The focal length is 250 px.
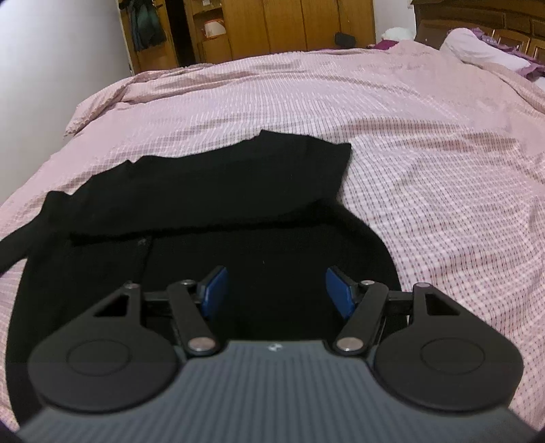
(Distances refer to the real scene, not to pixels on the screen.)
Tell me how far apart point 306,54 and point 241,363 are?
1.205 meters

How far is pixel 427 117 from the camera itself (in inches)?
14.92

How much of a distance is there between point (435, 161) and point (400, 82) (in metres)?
0.455

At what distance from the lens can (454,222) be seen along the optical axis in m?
0.212

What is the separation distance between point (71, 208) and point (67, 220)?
37 millimetres

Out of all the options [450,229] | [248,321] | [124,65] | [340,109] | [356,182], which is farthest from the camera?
[124,65]

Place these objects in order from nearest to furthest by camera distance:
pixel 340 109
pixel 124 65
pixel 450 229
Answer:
1. pixel 450 229
2. pixel 340 109
3. pixel 124 65

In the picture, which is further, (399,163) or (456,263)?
(399,163)

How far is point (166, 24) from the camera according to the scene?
214.5 centimetres

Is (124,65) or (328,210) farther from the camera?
(124,65)

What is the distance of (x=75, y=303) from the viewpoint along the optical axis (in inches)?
7.18

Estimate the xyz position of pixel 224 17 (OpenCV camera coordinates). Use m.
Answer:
(-0.568, -2.086, 2.084)

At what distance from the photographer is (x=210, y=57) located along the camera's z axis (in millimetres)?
2459

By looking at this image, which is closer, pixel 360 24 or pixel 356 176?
pixel 356 176

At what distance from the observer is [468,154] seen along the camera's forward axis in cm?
29.1

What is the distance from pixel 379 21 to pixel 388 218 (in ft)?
9.573

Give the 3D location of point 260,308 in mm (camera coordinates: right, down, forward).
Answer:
(-13, 69, 175)

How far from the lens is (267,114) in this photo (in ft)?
1.542

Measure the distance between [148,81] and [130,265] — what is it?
41.99 inches

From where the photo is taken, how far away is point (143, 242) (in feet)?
0.787

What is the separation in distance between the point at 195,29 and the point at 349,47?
6.216 ft

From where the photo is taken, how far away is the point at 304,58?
93.5 cm

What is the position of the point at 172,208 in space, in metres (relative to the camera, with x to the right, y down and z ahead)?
(-0.123, -0.004, 0.280)
